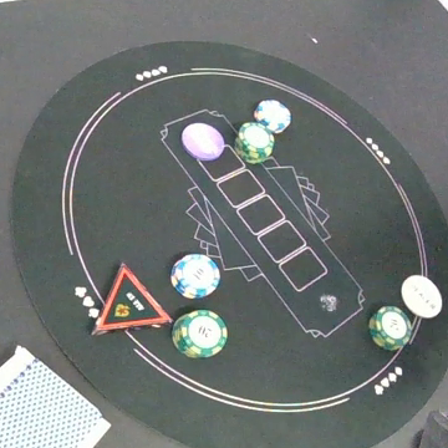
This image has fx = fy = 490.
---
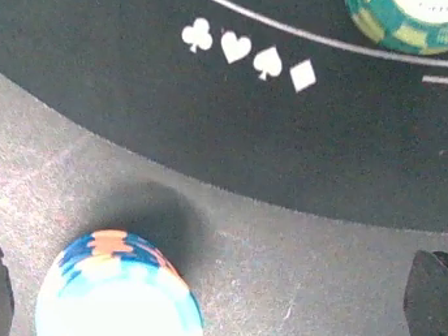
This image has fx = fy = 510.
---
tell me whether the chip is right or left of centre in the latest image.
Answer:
Left.
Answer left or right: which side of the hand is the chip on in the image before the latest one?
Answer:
Right.
